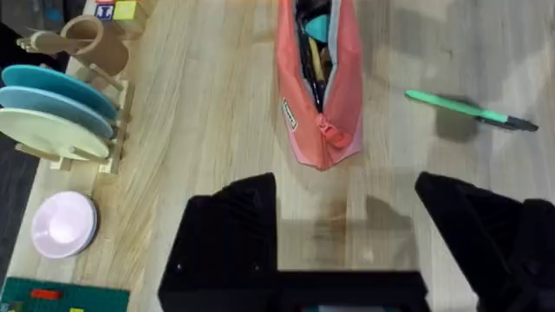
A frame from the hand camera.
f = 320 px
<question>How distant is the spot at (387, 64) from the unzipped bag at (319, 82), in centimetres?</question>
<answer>approx. 10.1cm</answer>
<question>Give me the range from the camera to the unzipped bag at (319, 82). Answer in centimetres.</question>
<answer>approx. 36.9cm</answer>
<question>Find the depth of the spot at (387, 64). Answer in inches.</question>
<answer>approx. 15.8in</answer>
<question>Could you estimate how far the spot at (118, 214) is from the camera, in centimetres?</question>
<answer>approx. 39.3cm</answer>
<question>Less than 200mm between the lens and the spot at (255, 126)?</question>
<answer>no</answer>
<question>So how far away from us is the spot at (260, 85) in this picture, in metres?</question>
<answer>approx. 0.416m</answer>
